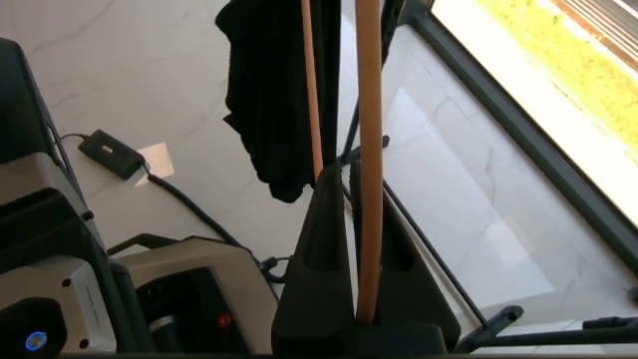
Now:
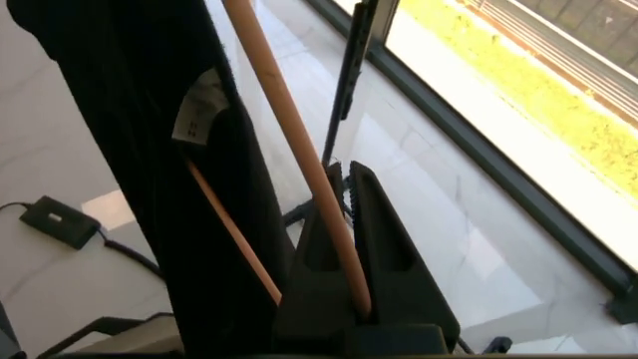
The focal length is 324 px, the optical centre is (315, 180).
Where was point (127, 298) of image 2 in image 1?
[164, 226]
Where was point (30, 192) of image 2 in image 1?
[88, 126]
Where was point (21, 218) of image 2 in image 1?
[79, 148]
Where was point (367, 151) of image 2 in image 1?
[400, 115]
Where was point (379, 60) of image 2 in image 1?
[422, 25]
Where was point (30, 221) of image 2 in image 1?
[87, 151]
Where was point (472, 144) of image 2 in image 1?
[510, 117]
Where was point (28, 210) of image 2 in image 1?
[84, 141]
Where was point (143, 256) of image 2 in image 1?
[180, 192]
